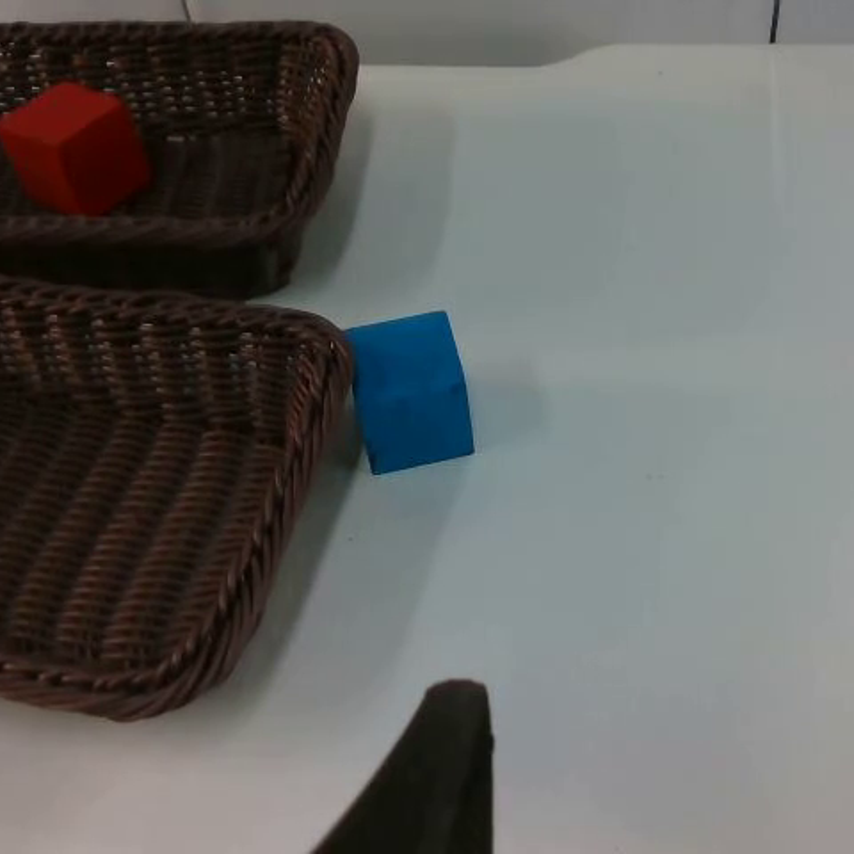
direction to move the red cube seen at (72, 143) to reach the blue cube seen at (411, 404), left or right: right
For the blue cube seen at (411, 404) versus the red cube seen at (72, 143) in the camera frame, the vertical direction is down.
